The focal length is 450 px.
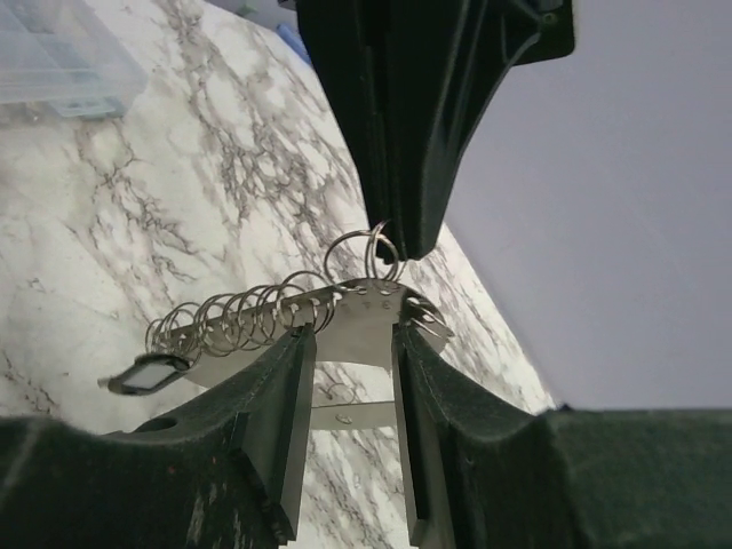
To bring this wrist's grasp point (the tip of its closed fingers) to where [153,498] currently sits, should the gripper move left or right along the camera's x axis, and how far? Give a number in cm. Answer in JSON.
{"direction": "left", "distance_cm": 1.9}

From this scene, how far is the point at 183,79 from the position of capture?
0.471 metres

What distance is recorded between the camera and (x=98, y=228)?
0.312 m

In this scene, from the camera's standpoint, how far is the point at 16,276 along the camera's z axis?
260 mm

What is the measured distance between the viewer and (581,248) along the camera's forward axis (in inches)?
25.35

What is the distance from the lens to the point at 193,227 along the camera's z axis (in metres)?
0.373

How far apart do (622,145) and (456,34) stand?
59.1cm

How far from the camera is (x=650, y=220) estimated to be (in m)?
0.589

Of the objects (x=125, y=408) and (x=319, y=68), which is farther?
(x=125, y=408)

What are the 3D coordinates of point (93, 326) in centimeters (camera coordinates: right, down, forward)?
(-17.1, 3.0, 27.4)

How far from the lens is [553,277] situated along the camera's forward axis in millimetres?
672

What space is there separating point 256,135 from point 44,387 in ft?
1.155

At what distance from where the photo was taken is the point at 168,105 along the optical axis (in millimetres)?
433

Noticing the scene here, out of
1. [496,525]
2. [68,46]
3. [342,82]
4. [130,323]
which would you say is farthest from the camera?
[68,46]

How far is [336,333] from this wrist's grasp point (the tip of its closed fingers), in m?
0.010

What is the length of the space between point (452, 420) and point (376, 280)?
0.270 ft

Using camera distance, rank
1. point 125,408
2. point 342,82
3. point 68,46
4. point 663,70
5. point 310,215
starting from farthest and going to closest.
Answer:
1. point 663,70
2. point 310,215
3. point 68,46
4. point 125,408
5. point 342,82

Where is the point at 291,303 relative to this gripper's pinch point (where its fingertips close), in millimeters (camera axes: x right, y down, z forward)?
(-21, -11, 6)

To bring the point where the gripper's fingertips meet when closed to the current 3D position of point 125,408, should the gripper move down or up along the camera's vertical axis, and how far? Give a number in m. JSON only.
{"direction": "down", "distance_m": 0.058}

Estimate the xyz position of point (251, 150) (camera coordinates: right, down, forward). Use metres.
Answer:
(-0.129, -0.139, 0.487)

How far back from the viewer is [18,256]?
26.6 centimetres

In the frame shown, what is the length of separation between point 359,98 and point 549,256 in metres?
0.607

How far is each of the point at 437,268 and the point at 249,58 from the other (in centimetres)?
38.2

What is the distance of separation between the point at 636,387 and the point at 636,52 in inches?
17.70

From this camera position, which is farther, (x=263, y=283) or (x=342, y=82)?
(x=263, y=283)

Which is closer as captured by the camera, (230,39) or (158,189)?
(158,189)

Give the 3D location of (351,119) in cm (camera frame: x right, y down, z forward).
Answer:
(-0.5, -4.7, 13.3)
